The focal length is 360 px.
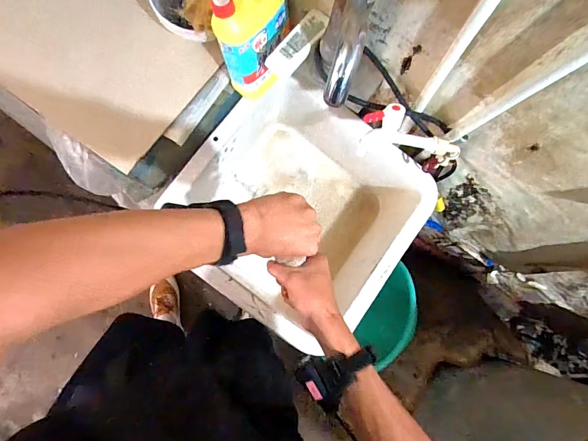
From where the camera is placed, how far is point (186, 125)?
2.158 feet

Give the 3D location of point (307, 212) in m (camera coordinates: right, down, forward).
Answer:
(0.017, -0.010, 0.436)

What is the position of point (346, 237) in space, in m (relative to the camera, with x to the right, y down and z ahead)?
(0.133, 0.044, 0.900)

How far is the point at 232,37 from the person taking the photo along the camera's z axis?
568mm

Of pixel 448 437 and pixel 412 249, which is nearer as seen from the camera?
pixel 448 437

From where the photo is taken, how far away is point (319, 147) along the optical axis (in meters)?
0.885

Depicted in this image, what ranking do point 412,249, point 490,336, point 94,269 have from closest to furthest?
point 94,269 < point 490,336 < point 412,249

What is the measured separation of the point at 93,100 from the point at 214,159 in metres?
0.227

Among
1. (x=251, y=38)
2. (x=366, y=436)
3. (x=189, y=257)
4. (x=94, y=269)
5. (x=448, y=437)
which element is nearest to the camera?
(x=94, y=269)

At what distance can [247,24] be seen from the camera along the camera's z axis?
0.558 meters

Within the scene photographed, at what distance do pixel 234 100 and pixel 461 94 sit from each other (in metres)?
0.407

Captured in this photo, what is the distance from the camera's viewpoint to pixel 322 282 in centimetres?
46.9

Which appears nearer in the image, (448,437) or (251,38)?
(251,38)

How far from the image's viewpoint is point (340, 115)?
74.3cm

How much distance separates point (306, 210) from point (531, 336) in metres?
1.306

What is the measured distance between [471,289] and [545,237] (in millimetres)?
443

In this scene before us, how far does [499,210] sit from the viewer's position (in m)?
0.803

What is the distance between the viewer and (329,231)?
0.897 m

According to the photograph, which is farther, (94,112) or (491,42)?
(94,112)

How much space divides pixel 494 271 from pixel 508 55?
2.536ft

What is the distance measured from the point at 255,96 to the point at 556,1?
1.566 ft

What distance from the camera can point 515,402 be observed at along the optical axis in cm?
66.9

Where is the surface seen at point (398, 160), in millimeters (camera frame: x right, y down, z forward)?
(224, -128, 764)
